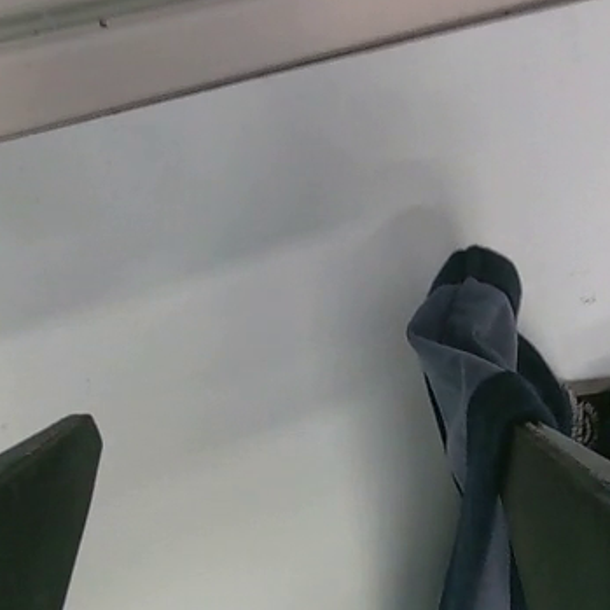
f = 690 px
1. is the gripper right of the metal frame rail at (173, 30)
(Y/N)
Y
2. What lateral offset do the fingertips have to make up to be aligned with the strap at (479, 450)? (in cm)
right by 4.2 centimetres
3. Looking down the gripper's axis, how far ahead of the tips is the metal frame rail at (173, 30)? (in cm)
around 10.0 centimetres
